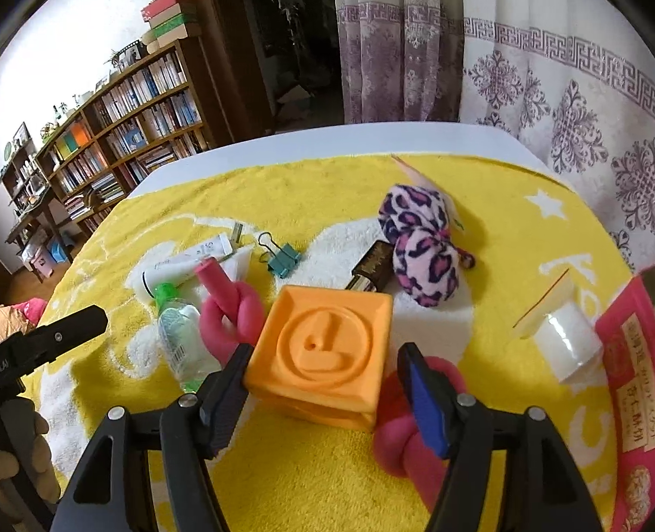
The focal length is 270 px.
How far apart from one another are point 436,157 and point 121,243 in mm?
444

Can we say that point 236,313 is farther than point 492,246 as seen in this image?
No

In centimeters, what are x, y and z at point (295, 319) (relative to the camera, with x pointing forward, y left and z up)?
(11.2, 1.4, -2.3)

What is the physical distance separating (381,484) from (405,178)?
273 millimetres

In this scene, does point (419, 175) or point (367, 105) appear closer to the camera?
point (419, 175)

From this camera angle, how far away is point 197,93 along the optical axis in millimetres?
1020

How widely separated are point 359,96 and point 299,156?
0.361m

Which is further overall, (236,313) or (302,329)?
(236,313)

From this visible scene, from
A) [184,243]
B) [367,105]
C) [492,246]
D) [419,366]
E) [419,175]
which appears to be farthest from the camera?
[367,105]

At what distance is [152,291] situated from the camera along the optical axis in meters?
0.190

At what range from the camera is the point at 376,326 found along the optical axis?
10.3 cm

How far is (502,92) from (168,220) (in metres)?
0.674

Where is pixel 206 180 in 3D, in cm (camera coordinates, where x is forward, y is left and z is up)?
(35.4, 18.1, 13.1)

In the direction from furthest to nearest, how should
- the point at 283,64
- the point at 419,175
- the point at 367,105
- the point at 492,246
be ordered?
the point at 283,64
the point at 367,105
the point at 419,175
the point at 492,246

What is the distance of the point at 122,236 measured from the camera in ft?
0.989

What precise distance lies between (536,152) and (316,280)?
428mm

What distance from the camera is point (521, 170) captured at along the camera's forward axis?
259 mm

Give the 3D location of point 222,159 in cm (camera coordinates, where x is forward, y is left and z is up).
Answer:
(41.8, 18.6, 19.2)

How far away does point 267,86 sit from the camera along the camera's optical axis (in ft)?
7.737

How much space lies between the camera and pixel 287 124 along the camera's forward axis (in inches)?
92.59

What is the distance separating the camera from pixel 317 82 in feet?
9.671

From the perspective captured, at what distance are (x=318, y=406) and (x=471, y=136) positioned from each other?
0.448 meters

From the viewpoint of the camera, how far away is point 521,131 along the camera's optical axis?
1.105 ft
